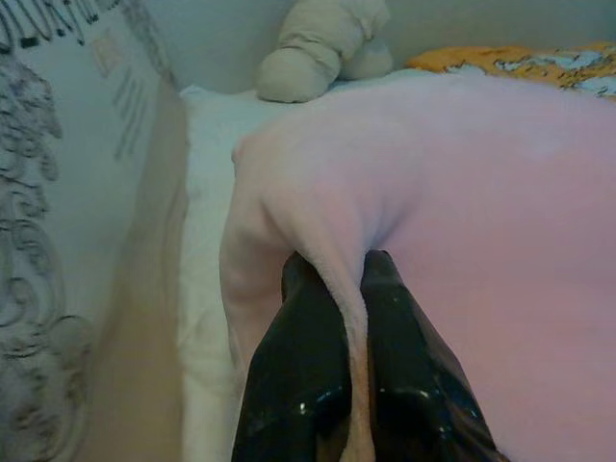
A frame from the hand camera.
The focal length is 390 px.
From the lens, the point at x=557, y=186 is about 13.1 centimeters away.
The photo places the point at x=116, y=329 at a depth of 33.7 centimeters.
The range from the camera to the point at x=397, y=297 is 6.8 centimeters.
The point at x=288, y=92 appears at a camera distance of 93.3 centimeters.
